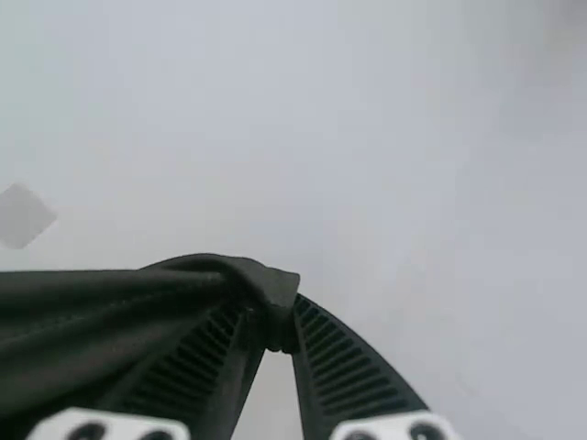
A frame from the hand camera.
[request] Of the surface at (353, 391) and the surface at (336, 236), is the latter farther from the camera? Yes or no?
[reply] Yes.
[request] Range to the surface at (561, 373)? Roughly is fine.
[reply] 46 cm.
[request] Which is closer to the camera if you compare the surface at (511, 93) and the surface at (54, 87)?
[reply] The surface at (54, 87).
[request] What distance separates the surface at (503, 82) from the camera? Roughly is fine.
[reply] 58 cm.
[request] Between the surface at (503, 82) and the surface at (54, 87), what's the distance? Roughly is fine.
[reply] 58 cm.
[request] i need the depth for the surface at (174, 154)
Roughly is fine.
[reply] 54 cm.
